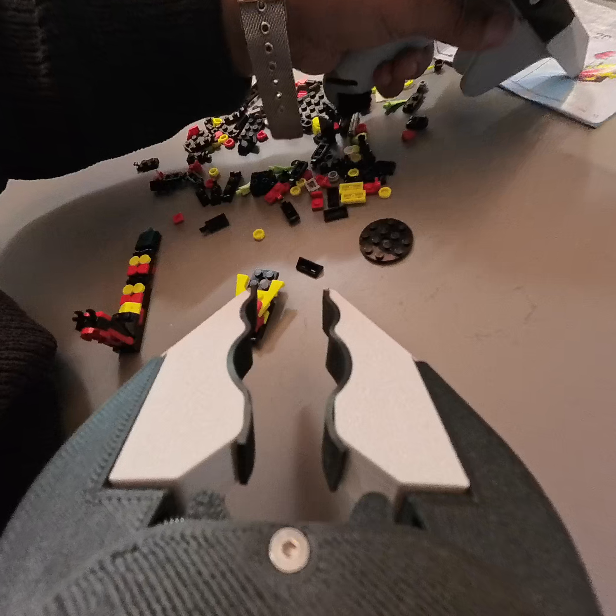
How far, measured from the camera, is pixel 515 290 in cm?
18.2

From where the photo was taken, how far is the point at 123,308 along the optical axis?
218 mm

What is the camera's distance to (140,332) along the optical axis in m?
0.216

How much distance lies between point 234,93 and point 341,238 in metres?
0.113

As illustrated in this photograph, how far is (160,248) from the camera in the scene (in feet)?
0.823

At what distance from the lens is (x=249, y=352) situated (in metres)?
0.109

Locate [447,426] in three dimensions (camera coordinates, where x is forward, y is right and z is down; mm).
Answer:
(75, 31, 27)

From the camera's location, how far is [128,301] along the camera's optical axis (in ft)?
0.725

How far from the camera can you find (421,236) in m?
0.209

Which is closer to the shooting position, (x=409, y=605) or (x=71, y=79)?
(x=409, y=605)

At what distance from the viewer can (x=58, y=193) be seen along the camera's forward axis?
1.020 ft

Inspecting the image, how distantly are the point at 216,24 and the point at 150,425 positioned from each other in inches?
8.17

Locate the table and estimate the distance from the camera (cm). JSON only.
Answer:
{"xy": [517, 310], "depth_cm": 17.7}

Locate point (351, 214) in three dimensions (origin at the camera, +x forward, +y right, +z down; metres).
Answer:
(0.228, 0.028, -0.062)

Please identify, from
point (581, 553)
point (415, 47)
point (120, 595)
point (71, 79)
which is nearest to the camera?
point (120, 595)

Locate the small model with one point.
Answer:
(262, 289)

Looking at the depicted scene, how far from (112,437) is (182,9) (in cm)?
20.9

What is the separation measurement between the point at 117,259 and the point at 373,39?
0.226m

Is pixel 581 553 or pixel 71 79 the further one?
pixel 71 79
